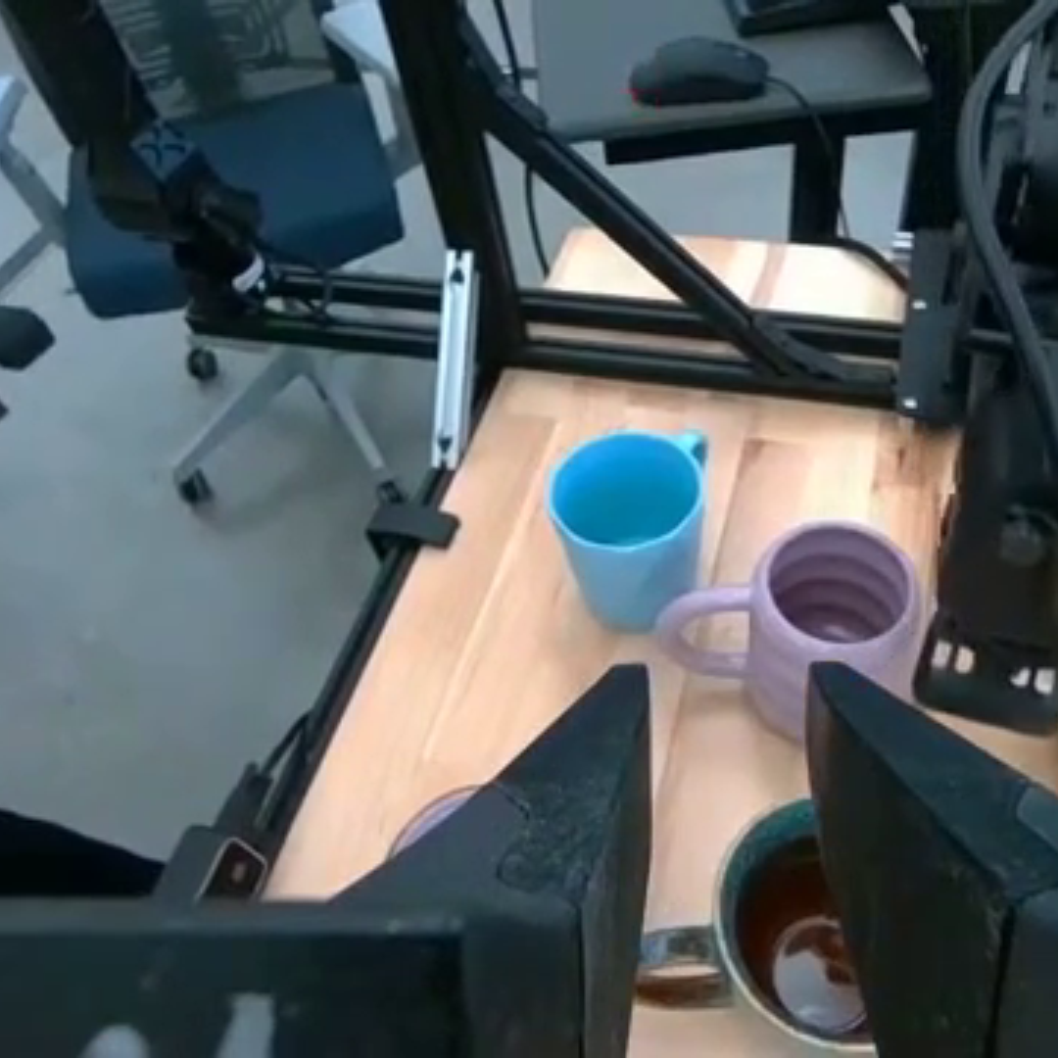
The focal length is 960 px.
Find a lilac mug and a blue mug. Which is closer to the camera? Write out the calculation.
Lilac mug: pixel (833, 601), depth: about 51.8 cm
Blue mug: pixel (630, 515), depth: about 58.7 cm
Depths: 51.8 < 58.7
Closer: lilac mug
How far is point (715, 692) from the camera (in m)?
0.560
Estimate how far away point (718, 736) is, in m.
0.542
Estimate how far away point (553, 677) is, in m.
0.573
